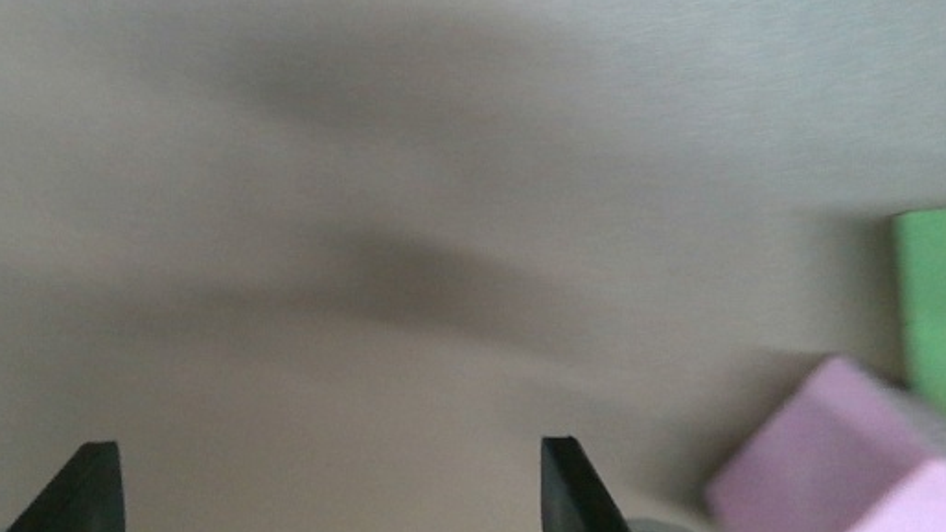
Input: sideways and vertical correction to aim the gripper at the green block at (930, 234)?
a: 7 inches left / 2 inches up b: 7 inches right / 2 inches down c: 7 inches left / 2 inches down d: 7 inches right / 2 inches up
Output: d
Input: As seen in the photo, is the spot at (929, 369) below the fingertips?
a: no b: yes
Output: a
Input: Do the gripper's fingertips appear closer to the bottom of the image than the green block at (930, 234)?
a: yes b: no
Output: a
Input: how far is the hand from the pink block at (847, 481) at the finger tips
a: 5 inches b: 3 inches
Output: a
